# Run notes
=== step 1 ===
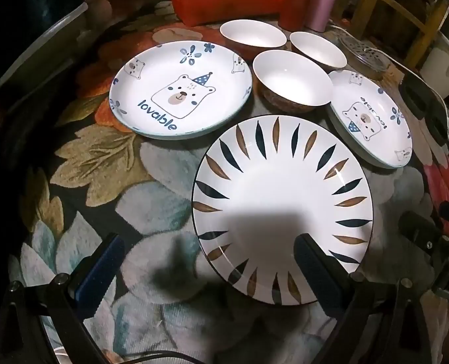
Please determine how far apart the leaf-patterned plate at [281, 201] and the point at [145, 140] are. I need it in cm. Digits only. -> 17.5
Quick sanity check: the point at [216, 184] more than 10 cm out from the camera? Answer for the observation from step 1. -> Yep.
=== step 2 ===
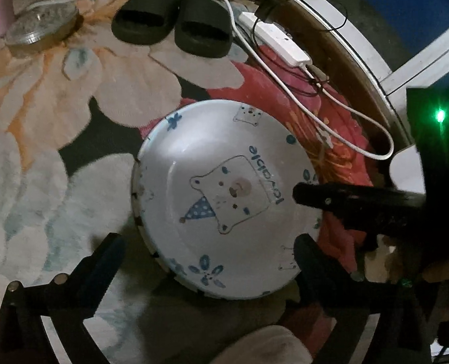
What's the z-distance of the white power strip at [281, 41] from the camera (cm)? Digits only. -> 35.3
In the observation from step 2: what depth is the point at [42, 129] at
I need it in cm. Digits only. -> 14.4
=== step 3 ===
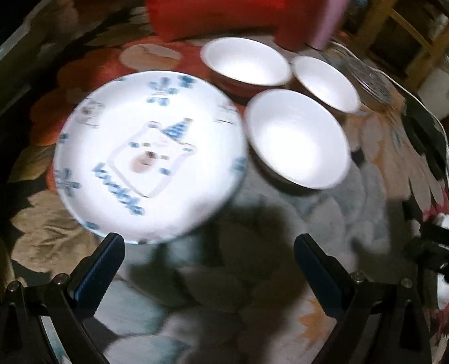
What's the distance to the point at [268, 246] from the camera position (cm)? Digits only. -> 18.6
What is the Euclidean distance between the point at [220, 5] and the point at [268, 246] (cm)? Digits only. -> 35.6
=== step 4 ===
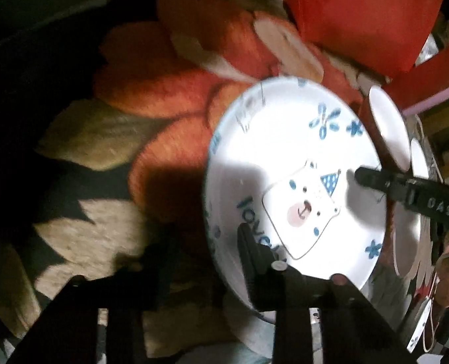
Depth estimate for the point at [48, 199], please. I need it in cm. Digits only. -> 9.8
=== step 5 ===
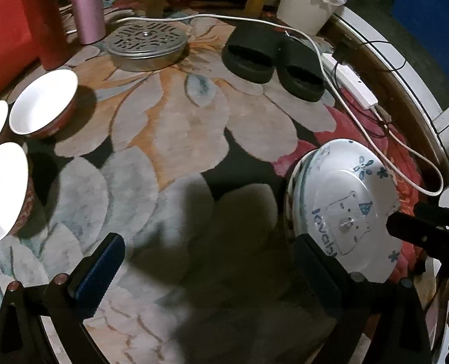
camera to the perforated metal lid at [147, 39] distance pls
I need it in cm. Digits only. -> 24.7
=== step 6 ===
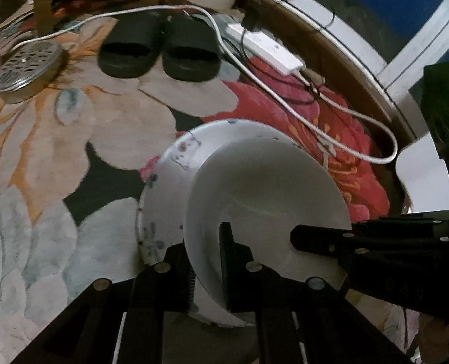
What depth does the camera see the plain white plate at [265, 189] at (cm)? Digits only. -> 14.2
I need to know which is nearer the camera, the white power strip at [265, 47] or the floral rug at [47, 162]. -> floral rug
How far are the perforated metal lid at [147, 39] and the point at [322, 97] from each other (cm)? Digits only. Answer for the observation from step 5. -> 33.7
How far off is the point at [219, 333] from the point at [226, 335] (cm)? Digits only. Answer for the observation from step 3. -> 0.7
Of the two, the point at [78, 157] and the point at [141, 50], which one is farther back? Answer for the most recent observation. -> point at [141, 50]
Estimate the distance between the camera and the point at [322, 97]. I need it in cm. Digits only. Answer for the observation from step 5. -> 34.4
